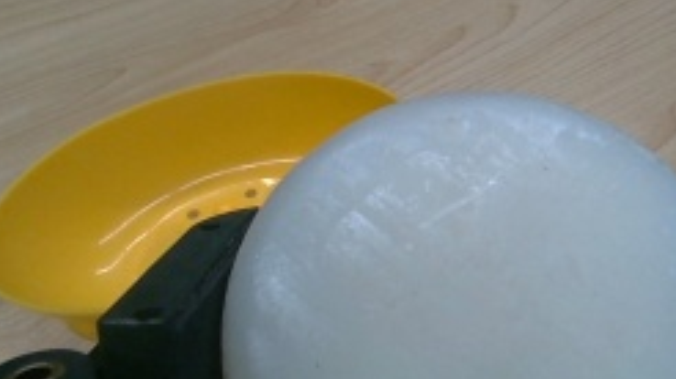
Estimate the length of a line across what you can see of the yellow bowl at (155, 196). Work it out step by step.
Physical size ≈ 10.5 cm
Opposite edges: (5, 297), (289, 71)
Size in the image = √((289 − 5)² + (297 − 71)²) = 363 px
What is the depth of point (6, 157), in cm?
24.4
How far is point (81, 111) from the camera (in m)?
0.260
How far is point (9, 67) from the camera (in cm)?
27.3
